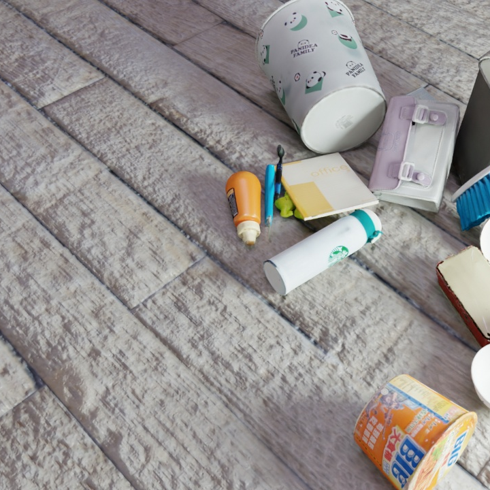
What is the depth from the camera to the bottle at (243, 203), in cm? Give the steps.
Opposite edges: (246, 171), (245, 244)
Real size across the view ~ 13.5 cm
Size in pixels = sqrt((246 - 245)**2 + (244 - 171)**2) = 73 px
Focal length ~ 620 px
Depth = focal length * real size / size in pixels = 620 * 13.5 / 73 = 114.7 cm
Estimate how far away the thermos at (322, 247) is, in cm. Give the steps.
Opposite edges: (268, 282), (377, 216)
Real size across the view ~ 22.3 cm
Size in pixels = sqrt((377 - 268)**2 + (282 - 216)**2) = 127 px
Depth = focal length * real size / size in pixels = 620 * 22.3 / 127 = 108.9 cm
